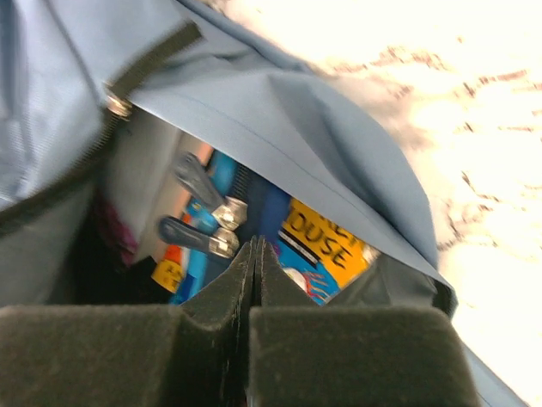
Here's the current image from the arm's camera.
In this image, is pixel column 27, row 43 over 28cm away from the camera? nope
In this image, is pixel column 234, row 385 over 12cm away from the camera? nope
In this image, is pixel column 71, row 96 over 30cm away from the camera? nope
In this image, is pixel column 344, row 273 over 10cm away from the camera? yep
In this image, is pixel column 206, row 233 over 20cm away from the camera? nope
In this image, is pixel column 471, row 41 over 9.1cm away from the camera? yep
